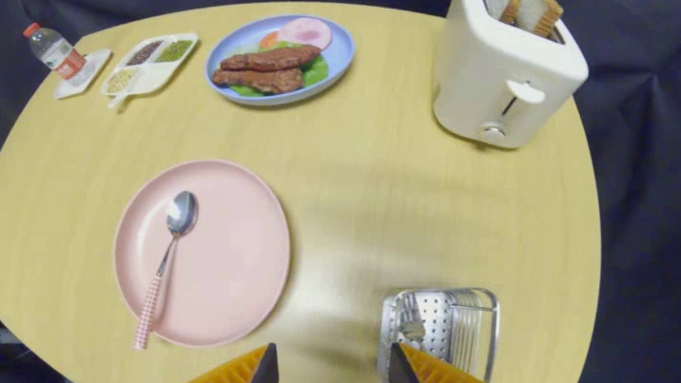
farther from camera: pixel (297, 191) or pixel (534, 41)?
pixel (297, 191)

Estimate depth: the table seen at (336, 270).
284 mm

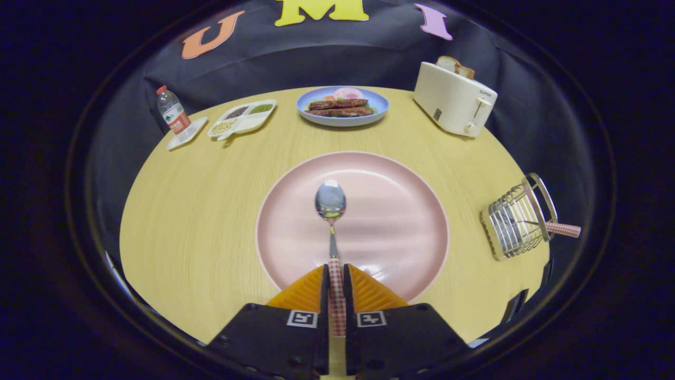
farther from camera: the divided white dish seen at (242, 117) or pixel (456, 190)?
the divided white dish seen at (242, 117)

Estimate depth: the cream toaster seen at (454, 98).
227 mm

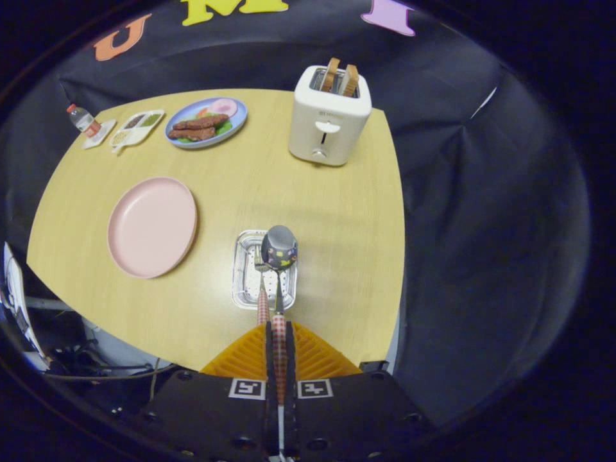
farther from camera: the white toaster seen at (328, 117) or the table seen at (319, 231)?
the table

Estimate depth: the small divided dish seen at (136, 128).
354 mm

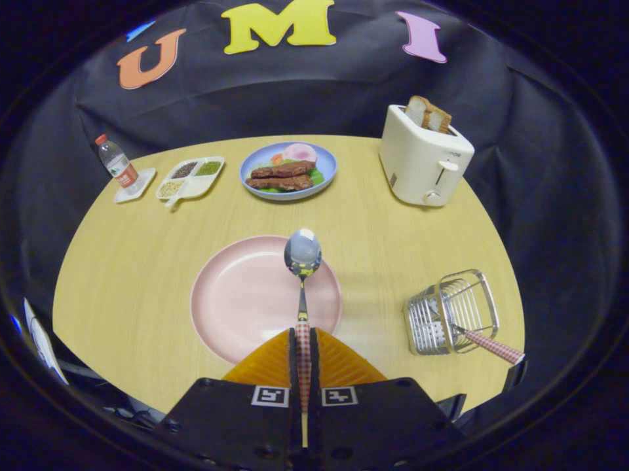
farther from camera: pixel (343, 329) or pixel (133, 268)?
pixel (133, 268)

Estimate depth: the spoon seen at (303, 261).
198 mm

